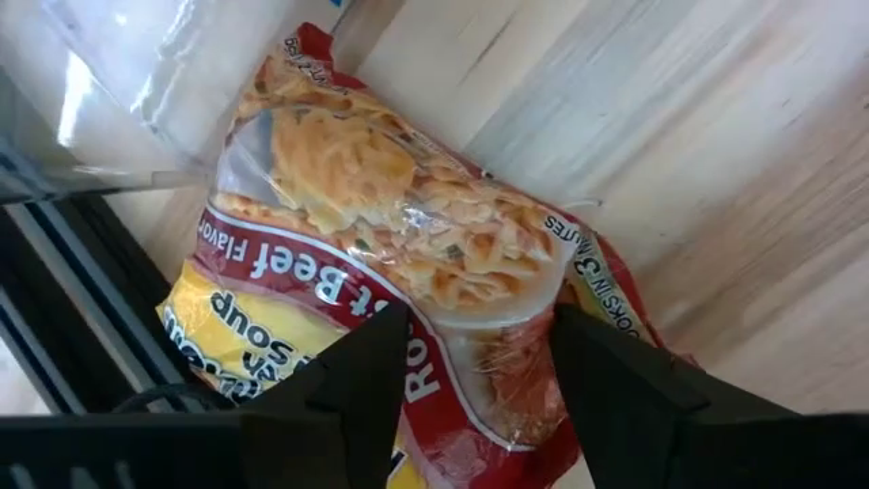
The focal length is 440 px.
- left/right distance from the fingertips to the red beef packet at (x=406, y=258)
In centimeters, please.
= 1.7 to the left
